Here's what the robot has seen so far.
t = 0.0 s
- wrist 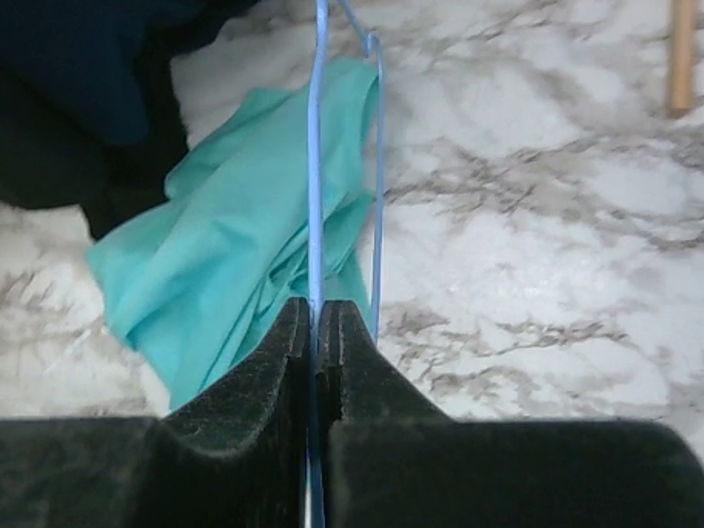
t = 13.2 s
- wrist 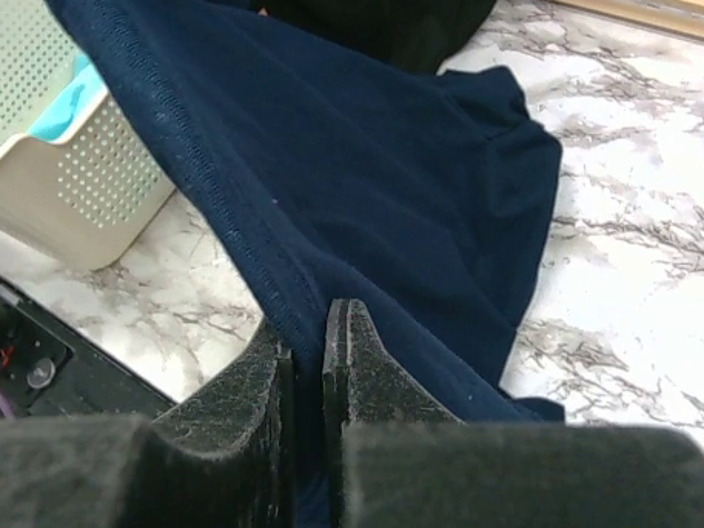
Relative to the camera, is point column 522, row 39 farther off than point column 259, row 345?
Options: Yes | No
Yes
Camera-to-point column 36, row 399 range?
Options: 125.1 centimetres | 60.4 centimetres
60.4 centimetres
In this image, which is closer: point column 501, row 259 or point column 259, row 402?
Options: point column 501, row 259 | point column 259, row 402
point column 259, row 402
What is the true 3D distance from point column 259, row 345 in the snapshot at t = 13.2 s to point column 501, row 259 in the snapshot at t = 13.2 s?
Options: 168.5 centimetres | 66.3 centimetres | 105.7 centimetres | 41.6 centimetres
41.6 centimetres
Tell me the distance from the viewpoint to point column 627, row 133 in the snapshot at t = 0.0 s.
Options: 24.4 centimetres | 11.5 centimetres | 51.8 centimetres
51.8 centimetres
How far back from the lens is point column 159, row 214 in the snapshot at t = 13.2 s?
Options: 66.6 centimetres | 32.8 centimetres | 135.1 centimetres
66.6 centimetres
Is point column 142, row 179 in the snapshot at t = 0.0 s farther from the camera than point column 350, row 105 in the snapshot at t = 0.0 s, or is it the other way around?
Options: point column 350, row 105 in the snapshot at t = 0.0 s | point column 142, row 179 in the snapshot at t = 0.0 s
point column 142, row 179 in the snapshot at t = 0.0 s
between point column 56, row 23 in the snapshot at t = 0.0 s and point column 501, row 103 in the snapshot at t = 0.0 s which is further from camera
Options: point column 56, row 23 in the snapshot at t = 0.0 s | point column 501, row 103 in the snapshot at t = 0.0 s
point column 501, row 103 in the snapshot at t = 0.0 s
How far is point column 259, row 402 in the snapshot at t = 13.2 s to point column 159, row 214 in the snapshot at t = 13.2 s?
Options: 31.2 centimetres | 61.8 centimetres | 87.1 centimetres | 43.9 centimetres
61.8 centimetres
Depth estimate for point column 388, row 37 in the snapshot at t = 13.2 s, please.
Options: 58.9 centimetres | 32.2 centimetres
58.9 centimetres
